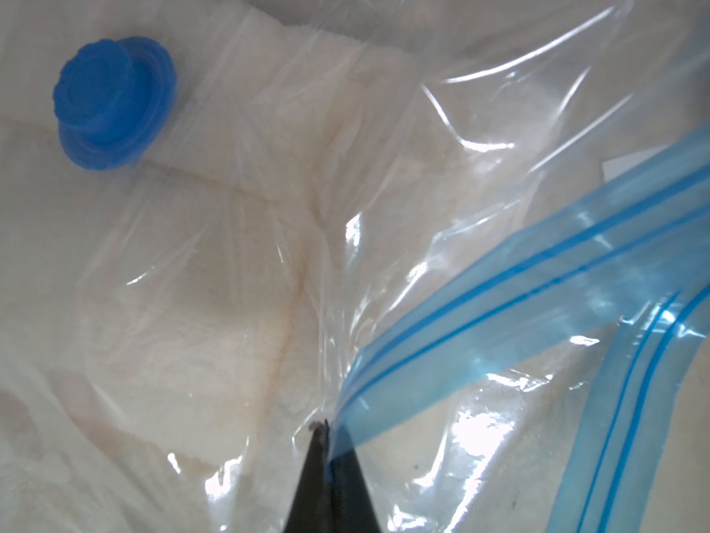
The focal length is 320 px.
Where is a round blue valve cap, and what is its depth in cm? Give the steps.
Position in the image: (115, 90)
Edge pixels: (54, 109), (174, 96)
Apparent size = √((174 - 54)² + (109 - 96)²) = 121 px
Actual size ≈ 5.3 cm
Depth = focal length · actual size / apparent size = 320 · 5.3 / 121 = 14.0 cm
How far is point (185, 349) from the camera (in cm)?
14.6
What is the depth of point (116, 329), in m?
0.147
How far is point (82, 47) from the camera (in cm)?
14.5
